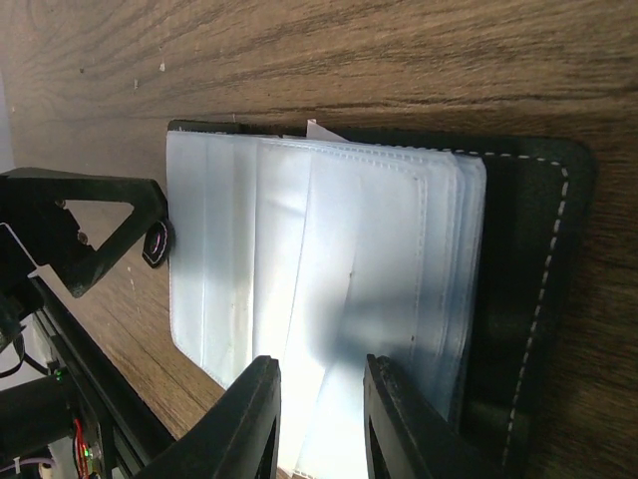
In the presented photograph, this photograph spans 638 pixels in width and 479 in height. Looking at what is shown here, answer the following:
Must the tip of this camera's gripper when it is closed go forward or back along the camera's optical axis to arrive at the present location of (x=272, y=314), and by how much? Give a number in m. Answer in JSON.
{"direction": "forward", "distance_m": 0.023}

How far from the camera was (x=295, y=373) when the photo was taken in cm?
11.3

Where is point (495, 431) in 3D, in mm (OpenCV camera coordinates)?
(36, 38, 77)

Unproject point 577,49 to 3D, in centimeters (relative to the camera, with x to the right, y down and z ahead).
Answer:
(4.3, -3.1, 6.3)

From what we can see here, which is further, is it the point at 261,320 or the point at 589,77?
the point at 261,320

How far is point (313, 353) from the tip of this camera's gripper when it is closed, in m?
0.011

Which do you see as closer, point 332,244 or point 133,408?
point 332,244

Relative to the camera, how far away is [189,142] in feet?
0.472

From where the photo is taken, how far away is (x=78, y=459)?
0.372 meters

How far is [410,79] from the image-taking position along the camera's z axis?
8.5cm

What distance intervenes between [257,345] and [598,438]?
0.092m

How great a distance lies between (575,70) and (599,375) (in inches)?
2.06

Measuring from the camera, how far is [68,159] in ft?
1.022

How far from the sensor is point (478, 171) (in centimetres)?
6.4

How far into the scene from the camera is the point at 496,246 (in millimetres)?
70

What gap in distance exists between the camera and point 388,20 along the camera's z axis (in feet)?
0.286

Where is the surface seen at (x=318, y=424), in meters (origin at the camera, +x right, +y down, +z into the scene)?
(0.000, 0.051, 0.107)

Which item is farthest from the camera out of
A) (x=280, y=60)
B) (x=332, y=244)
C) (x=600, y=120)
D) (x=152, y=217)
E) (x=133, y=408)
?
(x=133, y=408)

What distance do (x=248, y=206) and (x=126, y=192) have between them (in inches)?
3.08

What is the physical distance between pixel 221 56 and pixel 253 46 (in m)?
0.019

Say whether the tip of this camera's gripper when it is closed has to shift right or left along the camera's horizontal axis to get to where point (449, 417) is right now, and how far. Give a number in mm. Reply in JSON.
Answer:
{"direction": "right", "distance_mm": 25}

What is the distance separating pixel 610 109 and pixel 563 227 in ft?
0.064

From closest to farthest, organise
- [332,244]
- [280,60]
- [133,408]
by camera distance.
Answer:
[332,244], [280,60], [133,408]

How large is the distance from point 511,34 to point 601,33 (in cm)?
1.4

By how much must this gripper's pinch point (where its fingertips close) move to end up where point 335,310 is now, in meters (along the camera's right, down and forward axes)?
(0.003, -0.017, 0.001)

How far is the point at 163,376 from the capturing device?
0.224m

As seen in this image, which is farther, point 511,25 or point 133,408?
point 133,408
